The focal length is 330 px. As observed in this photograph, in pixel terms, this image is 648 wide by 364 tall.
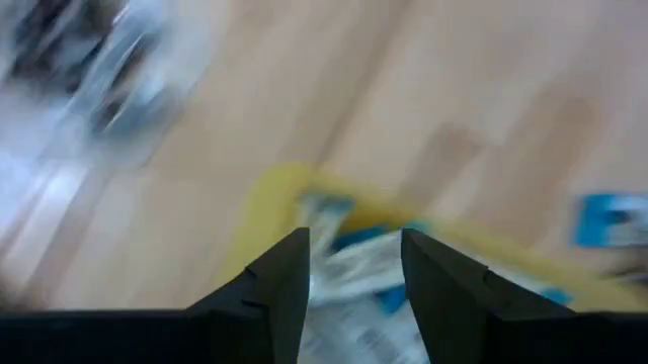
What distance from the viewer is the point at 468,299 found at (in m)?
0.065

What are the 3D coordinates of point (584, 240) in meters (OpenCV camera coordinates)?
(0.154, 0.033, 0.194)

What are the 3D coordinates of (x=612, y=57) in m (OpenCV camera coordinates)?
(0.174, -0.078, 0.198)

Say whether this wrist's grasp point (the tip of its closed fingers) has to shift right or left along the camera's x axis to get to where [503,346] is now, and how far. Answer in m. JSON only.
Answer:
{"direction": "right", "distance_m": 0.020}

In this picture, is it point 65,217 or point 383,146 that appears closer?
point 383,146

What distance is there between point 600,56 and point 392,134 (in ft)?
0.440

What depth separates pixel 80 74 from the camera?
0.249m

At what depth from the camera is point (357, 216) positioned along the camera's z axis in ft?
0.716

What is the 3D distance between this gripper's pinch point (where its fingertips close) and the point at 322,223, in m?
0.091

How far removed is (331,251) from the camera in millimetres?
189

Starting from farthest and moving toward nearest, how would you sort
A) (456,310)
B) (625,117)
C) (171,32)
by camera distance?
1. (171,32)
2. (625,117)
3. (456,310)

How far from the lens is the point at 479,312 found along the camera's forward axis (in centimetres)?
6.2

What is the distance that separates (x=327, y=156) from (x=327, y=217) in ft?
0.155

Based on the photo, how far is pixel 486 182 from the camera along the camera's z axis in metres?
0.207

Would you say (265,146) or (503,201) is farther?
(265,146)

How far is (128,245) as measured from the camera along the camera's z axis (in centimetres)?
25.1

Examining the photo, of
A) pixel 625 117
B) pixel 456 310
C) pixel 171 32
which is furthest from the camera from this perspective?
pixel 171 32

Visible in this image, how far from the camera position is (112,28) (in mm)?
247

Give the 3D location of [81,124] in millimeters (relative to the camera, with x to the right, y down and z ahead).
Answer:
(-196, -48, 260)

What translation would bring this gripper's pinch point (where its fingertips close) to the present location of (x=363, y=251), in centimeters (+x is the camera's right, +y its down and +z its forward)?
(1.0, 1.7, 7.2)

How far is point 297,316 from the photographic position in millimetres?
82

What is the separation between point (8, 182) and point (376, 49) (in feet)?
1.052

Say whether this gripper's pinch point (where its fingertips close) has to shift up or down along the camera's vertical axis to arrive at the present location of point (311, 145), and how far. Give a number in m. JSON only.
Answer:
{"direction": "up", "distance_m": 0.047}

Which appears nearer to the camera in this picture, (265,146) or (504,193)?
(504,193)

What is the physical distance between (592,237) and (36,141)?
41.4cm

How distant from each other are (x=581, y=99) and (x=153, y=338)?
251 millimetres

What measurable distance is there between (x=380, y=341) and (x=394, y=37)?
19.3cm
